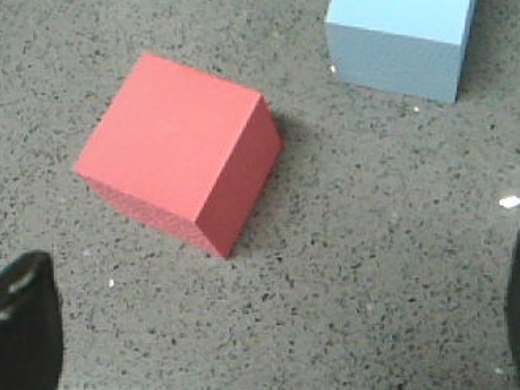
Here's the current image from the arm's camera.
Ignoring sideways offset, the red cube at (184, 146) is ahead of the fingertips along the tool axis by 7.7 inches.
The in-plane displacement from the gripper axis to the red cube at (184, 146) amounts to 1.7 inches left and 2.5 inches down.
